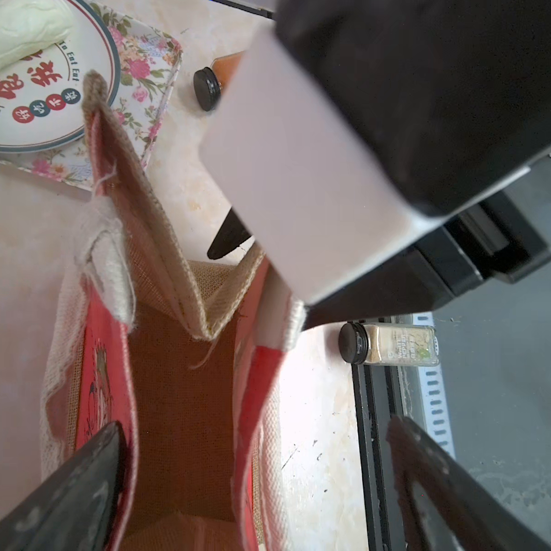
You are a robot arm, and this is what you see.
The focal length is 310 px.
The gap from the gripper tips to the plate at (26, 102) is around 14.7 in.
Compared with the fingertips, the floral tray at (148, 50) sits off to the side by 5.1 in left.
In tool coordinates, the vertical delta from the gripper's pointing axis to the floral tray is 5.3 in up.
